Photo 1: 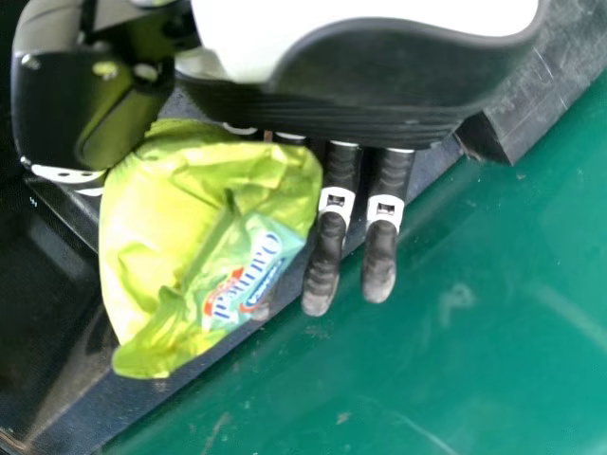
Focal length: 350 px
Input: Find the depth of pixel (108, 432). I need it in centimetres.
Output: 22.1cm
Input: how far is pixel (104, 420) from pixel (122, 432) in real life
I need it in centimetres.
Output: 1.9cm
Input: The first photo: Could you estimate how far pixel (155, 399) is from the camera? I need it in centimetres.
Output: 22.1cm
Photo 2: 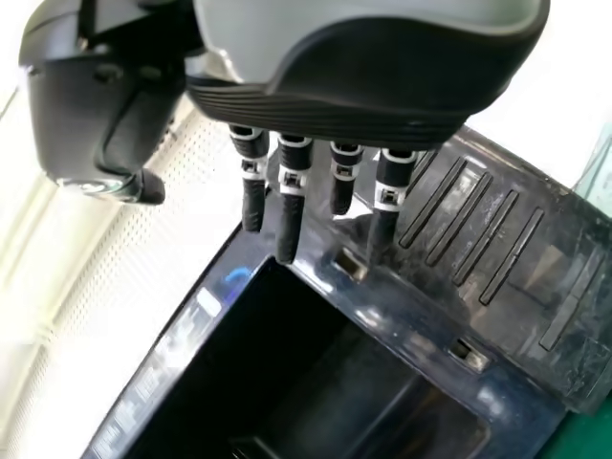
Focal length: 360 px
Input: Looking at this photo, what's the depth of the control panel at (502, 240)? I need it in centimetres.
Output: 24.2cm
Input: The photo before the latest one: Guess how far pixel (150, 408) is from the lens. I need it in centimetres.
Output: 22.3cm
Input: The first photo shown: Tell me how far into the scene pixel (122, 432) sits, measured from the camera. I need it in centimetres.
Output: 22.5cm
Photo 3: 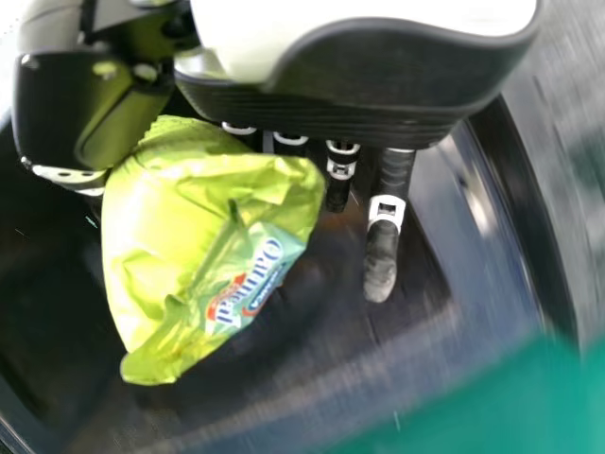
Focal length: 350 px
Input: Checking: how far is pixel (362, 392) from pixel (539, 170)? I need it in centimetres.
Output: 16.8cm
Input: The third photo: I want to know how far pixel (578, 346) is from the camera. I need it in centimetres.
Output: 17.1cm
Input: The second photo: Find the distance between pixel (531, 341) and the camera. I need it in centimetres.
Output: 21.4cm
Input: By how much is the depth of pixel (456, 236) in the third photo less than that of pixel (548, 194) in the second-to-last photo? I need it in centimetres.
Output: 4.1cm
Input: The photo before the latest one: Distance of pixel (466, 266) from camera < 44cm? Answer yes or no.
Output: yes
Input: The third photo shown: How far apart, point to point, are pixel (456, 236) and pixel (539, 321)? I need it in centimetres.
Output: 8.5cm
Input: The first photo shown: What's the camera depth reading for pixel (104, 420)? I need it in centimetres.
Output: 21.7cm
